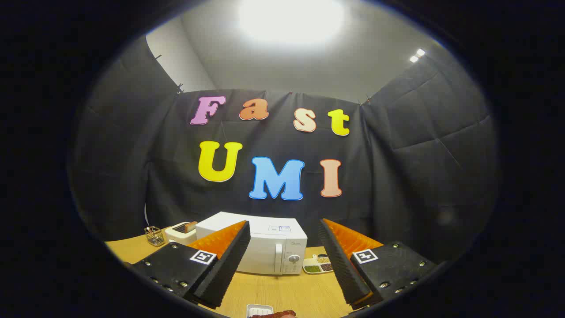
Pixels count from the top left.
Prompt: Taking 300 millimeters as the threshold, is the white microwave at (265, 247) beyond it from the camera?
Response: yes

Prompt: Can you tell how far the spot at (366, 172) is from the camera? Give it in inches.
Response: roughly 36.4 inches

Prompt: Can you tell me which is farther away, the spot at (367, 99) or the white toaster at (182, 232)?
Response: the spot at (367, 99)

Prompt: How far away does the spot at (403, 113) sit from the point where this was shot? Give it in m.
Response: roughly 0.648 meters

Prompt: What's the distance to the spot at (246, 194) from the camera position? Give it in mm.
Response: roughly 873 millimeters

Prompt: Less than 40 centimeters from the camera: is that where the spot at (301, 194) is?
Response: no

